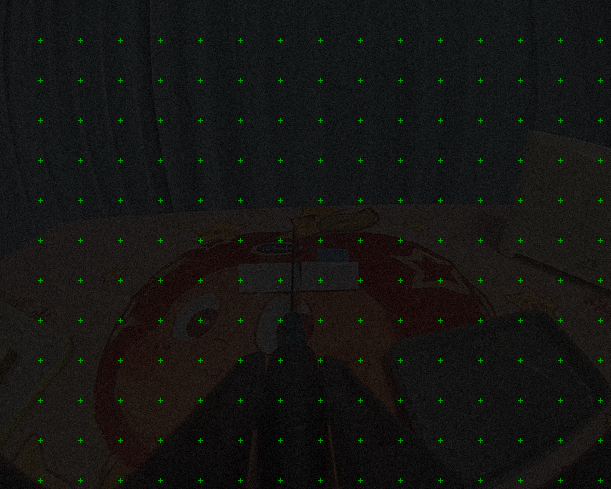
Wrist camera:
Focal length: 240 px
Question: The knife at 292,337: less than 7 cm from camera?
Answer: No.

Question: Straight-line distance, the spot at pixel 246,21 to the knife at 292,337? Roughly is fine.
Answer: 104 cm.

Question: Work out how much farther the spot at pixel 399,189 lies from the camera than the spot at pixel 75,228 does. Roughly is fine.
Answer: 52 cm.

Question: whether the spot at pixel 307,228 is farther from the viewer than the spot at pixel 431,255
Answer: Yes.

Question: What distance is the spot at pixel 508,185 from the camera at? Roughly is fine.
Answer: 89 cm.

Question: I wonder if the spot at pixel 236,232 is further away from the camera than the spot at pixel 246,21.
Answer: No.

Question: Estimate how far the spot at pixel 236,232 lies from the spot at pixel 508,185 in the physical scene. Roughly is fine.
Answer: 119 cm.

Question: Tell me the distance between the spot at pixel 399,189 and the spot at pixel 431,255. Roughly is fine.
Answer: 74 cm.

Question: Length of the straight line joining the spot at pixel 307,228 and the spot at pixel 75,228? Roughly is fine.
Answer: 55 cm.

